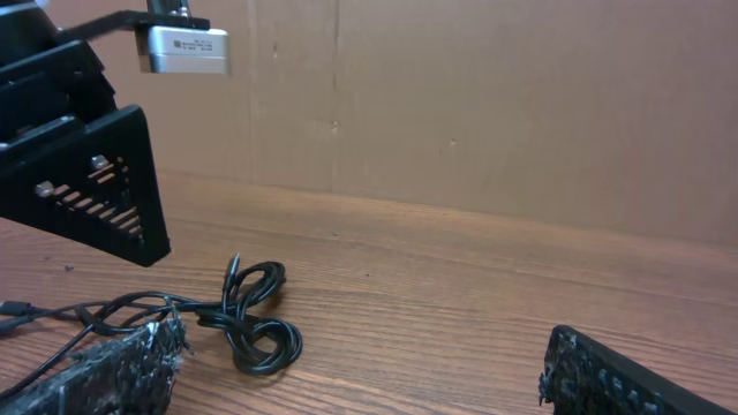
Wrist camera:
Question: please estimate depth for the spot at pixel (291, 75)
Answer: 59.6 cm

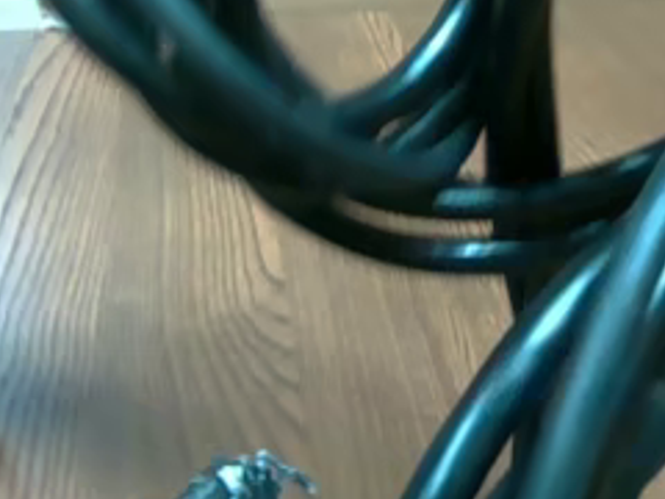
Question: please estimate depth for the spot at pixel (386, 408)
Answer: 53.9 cm

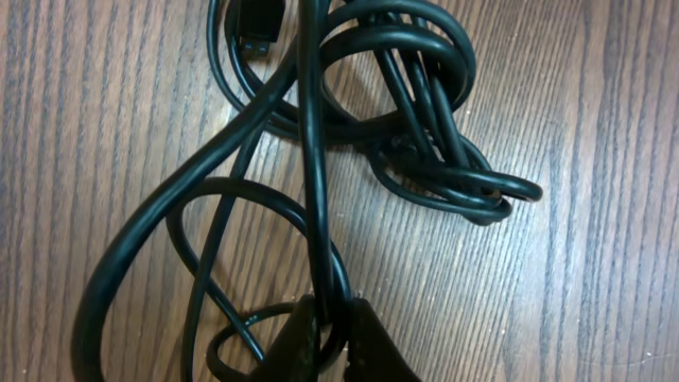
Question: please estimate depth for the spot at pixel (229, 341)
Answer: 16.1 cm

